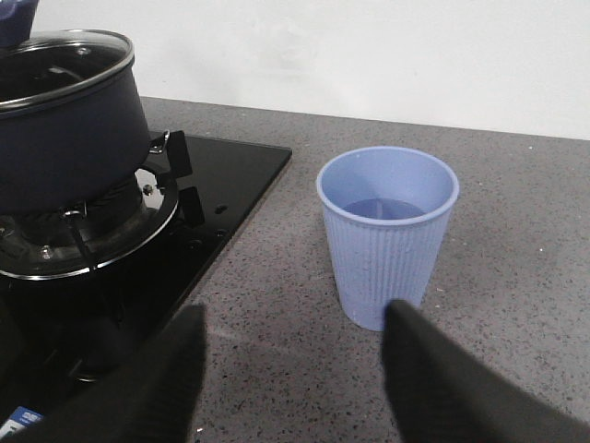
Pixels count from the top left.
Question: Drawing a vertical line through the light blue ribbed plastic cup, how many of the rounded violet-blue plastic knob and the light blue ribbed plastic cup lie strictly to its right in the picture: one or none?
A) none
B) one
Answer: A) none

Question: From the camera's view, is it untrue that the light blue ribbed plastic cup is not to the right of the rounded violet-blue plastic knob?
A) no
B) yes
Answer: B) yes

